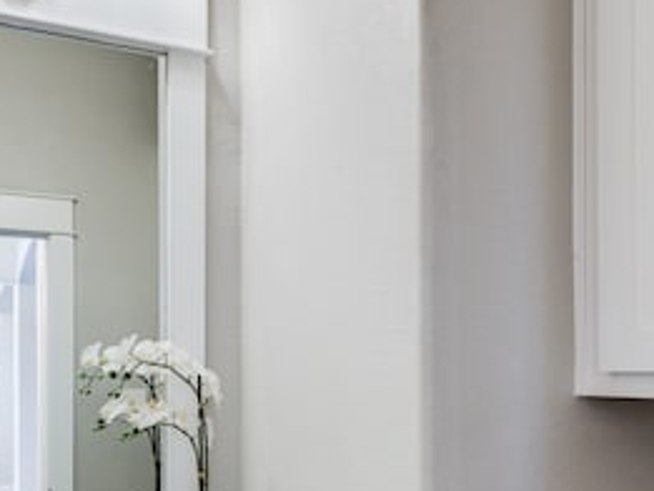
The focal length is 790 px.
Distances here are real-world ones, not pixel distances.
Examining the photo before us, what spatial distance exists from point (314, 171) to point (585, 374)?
0.57 m

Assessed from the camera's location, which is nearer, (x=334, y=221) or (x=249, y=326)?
(x=334, y=221)

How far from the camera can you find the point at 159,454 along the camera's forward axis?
1.63m

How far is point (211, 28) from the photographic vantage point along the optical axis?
1829 mm

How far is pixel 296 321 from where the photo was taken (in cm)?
145

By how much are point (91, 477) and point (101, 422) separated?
12 centimetres

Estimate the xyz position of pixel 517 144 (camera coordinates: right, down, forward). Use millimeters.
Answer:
(272, -139, 1177)

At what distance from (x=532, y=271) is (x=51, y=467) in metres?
1.02

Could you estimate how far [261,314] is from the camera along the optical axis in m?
1.62

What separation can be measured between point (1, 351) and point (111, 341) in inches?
8.5

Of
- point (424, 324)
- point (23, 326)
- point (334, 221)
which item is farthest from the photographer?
point (23, 326)

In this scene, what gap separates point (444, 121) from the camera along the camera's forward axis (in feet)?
3.68

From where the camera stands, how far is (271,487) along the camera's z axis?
1508 mm

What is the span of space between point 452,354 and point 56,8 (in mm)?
1124

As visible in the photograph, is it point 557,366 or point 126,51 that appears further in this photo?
point 126,51

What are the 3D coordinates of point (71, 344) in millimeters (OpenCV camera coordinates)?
(-526, 206, 1605)

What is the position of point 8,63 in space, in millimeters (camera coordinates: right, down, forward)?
(-638, -355, 1640)

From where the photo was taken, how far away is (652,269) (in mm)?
1081

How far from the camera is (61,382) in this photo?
1586 mm

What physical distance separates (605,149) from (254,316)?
794 mm

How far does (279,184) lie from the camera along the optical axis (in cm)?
157

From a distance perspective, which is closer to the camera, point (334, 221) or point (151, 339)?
point (334, 221)

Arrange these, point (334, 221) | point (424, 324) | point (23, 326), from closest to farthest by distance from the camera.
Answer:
point (424, 324) → point (334, 221) → point (23, 326)
